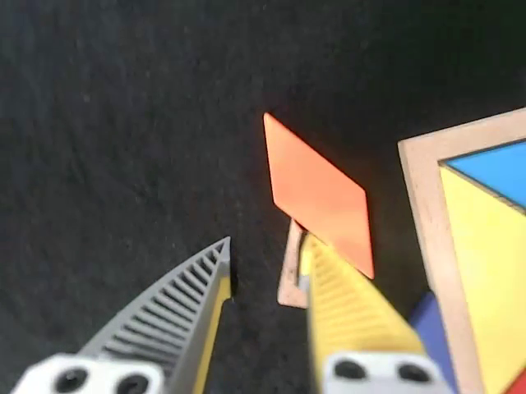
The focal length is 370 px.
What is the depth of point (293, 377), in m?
0.161
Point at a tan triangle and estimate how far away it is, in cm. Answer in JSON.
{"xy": [292, 276], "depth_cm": 14.7}
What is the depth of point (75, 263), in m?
0.165
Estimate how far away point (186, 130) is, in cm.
15.0
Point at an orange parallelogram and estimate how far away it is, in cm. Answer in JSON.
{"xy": [321, 195], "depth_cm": 14.1}
